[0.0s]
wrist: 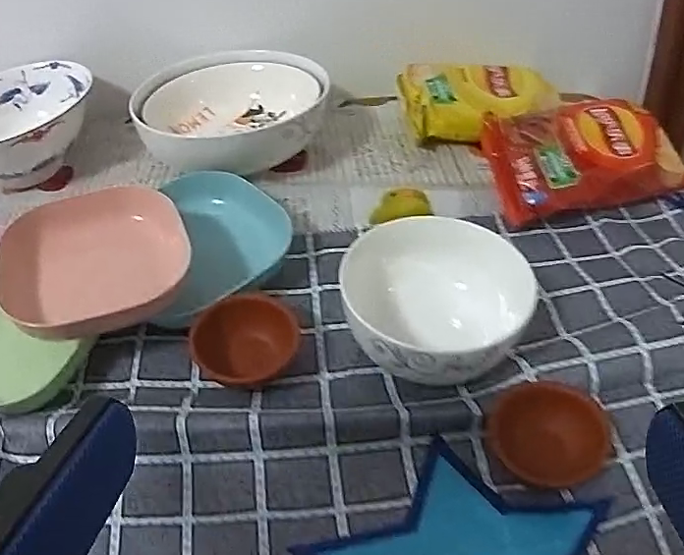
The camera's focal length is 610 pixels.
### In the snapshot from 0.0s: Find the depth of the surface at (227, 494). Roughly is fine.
About 0.33 meters

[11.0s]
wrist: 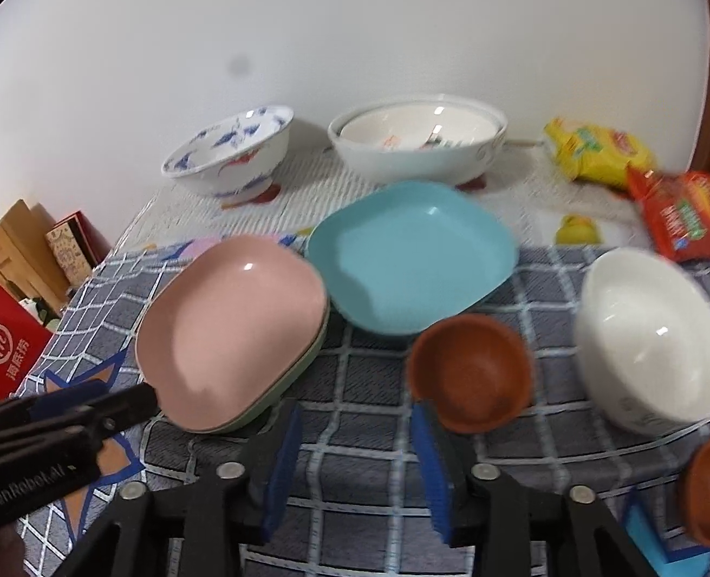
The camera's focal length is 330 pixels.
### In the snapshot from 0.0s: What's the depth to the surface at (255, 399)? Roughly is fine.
About 0.37 meters

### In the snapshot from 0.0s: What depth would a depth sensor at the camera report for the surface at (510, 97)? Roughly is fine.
About 0.59 meters

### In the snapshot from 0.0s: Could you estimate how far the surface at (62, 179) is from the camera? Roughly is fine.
About 0.57 meters

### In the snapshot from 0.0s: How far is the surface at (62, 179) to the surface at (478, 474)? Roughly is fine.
About 0.49 meters

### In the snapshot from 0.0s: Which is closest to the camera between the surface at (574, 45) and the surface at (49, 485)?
The surface at (49, 485)

